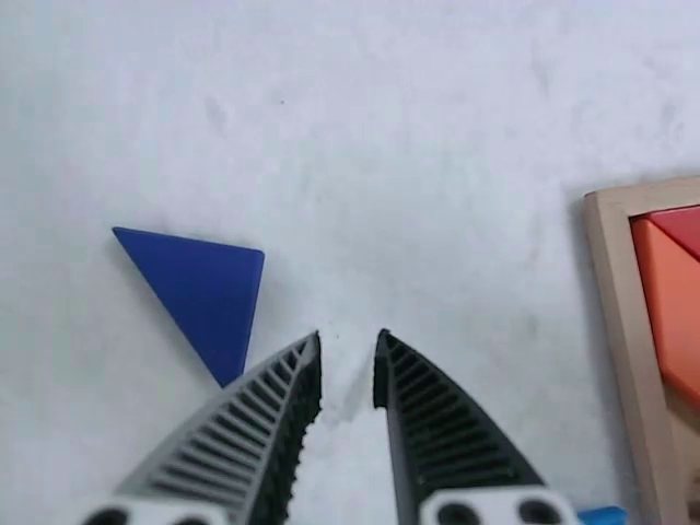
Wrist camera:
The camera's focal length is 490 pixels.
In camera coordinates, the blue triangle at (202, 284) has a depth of 15cm.
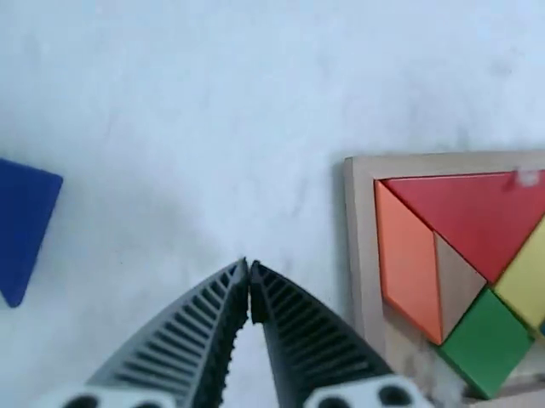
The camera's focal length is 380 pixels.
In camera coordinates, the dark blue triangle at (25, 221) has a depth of 13cm.
